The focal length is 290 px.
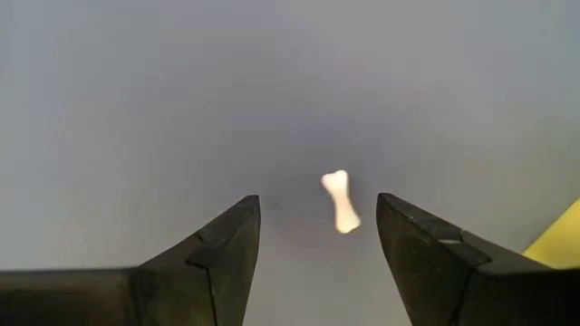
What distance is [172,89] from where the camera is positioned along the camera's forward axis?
0.341 feet

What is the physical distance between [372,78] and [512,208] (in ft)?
0.278

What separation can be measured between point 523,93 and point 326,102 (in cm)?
7.6

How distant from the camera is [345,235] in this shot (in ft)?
0.407

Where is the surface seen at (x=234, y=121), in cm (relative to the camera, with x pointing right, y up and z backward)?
(-2.0, 1.5, -10.8)

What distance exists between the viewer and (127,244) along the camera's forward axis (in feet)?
0.392

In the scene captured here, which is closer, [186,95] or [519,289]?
[519,289]

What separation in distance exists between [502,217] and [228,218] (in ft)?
0.385

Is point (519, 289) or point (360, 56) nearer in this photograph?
point (519, 289)

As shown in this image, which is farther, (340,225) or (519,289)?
(340,225)

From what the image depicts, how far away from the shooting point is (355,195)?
0.119 metres

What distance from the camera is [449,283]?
2.57 inches

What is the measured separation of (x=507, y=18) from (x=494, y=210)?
0.248ft

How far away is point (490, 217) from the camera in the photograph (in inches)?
4.94

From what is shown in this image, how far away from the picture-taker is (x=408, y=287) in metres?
0.084

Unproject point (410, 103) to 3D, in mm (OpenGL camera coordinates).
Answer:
(45, 22, -110)

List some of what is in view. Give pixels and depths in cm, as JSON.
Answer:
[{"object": "tiny white bone", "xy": [340, 201], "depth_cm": 11.9}]

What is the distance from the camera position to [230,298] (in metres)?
0.078
